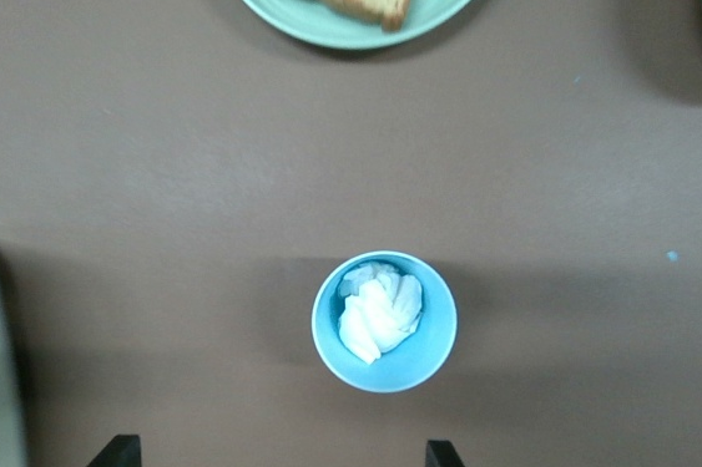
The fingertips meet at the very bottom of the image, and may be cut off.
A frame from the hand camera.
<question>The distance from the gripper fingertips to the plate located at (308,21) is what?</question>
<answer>The plate located at (308,21) is 0.279 meters away.</answer>
